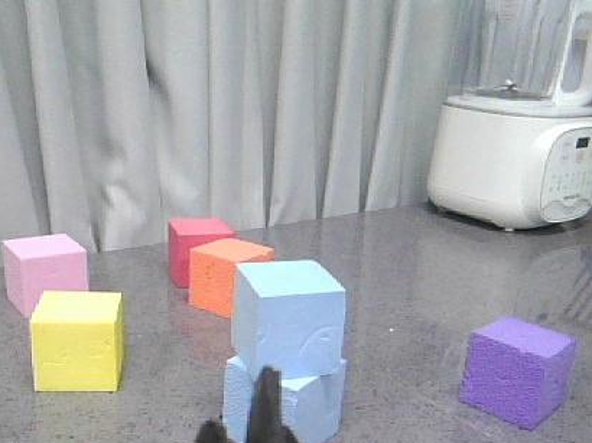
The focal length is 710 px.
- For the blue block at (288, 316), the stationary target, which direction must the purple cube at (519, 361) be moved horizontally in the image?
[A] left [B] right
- A
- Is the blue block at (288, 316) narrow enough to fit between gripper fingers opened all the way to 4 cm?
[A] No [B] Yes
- A
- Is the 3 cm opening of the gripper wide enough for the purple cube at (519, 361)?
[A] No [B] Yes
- A
